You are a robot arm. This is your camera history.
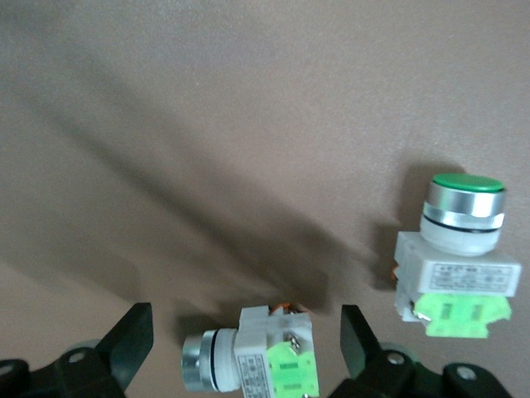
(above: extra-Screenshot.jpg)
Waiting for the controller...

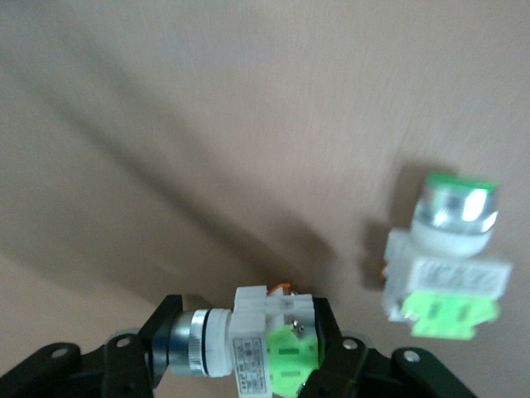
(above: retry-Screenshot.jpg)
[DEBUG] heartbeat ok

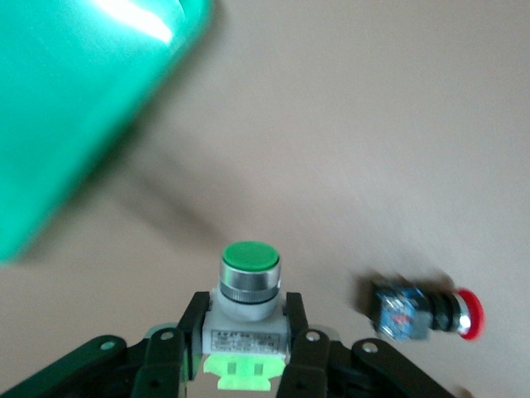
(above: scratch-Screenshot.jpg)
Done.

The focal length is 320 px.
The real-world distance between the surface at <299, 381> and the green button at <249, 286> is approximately 4.9 cm.
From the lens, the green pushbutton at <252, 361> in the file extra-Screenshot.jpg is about 14.0 cm away.
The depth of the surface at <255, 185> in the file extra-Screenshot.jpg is 14.3 cm.
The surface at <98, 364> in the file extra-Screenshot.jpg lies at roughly 10.0 cm from the camera.
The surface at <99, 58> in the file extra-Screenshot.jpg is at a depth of 13.1 cm.
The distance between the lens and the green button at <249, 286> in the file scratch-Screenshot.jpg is 13.1 cm.
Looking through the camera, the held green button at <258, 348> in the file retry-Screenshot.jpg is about 12.8 cm away.
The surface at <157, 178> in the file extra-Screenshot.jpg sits 14.5 cm from the camera.
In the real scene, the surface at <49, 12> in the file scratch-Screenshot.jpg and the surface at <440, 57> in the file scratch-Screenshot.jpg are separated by 26.4 cm, point to point.
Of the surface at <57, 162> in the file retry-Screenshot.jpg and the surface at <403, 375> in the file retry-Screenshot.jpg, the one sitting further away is the surface at <57, 162> in the file retry-Screenshot.jpg.
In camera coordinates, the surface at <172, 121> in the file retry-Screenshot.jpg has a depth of 13.6 cm.
